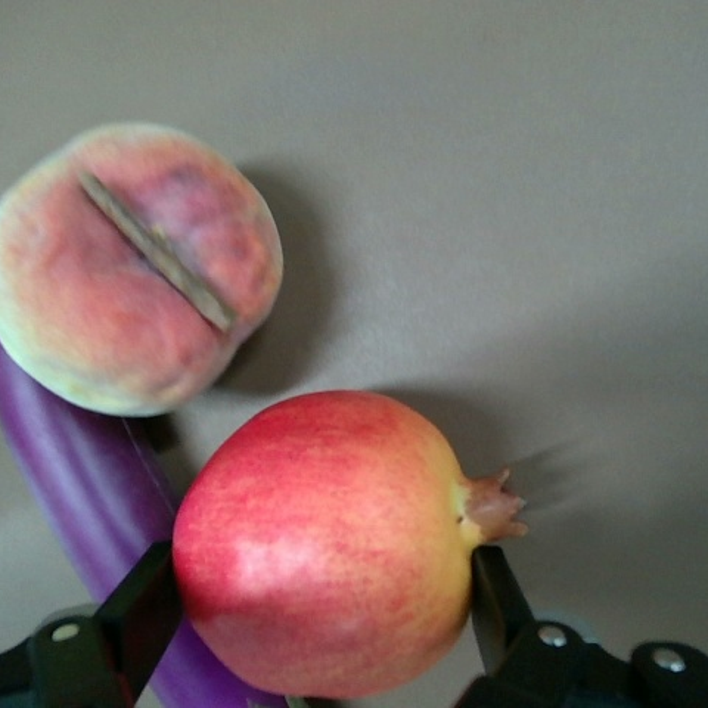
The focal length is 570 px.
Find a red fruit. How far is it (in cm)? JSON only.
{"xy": [328, 531], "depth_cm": 12.5}
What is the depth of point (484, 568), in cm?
13.6
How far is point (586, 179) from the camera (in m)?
0.18
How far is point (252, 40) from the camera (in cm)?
20.1
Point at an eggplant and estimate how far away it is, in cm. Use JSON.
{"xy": [92, 471], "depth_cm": 18.0}
